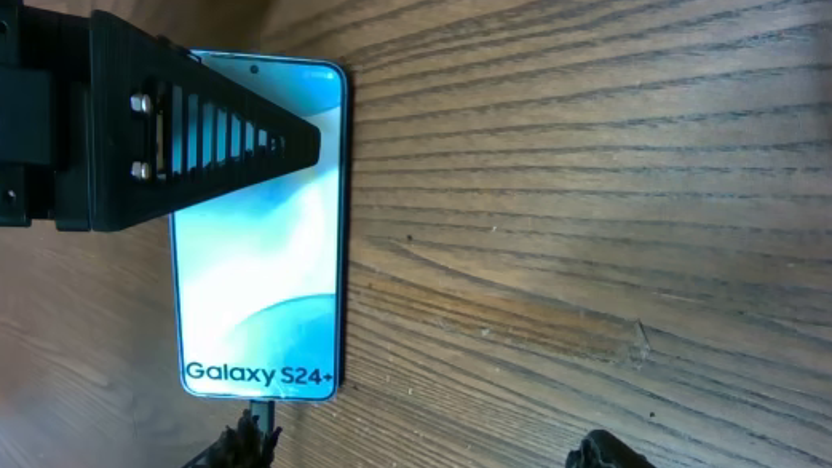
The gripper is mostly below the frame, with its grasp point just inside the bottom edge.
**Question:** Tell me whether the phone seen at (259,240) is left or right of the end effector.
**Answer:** Left.

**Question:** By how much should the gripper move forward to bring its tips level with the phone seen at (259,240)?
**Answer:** 14.5 cm.

